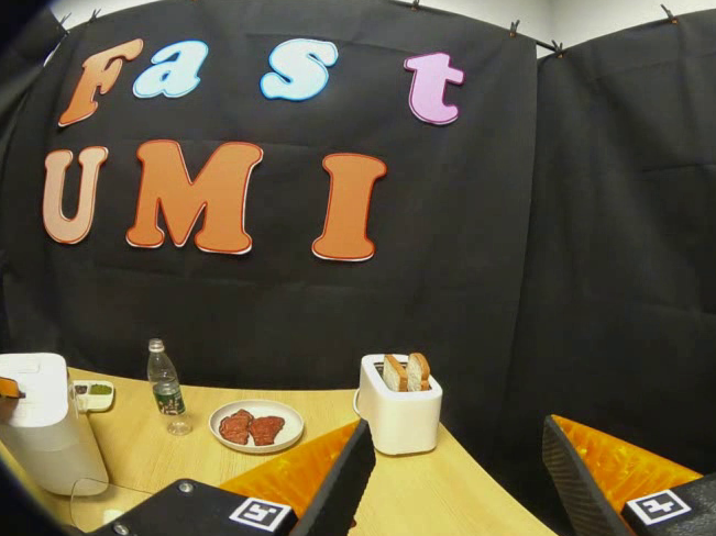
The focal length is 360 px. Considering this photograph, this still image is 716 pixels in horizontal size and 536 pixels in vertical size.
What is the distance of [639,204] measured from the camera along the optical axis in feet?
2.015

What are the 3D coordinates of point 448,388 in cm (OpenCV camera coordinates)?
(25.6, 41.6, 98.1)

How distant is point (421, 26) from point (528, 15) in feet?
2.959

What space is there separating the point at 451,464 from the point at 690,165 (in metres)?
0.874

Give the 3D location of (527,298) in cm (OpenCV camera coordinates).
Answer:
(47.4, 9.9, 90.6)

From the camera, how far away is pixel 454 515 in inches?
14.63

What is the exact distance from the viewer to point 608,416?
591 mm

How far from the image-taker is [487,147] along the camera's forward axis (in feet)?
2.997

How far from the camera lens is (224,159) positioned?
2.669 feet

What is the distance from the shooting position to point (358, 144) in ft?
2.874

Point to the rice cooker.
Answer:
(40, 431)

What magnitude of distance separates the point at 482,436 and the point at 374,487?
28.08 inches

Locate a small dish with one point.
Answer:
[95, 395]

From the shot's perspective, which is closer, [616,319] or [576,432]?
[576,432]

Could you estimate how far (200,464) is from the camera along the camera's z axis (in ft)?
1.603

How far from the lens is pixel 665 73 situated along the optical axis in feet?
1.680

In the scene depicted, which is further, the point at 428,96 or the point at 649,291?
the point at 428,96

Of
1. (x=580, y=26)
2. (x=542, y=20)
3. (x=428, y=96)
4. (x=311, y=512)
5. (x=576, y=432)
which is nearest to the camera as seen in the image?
(x=311, y=512)

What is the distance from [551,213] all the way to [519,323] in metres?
0.375
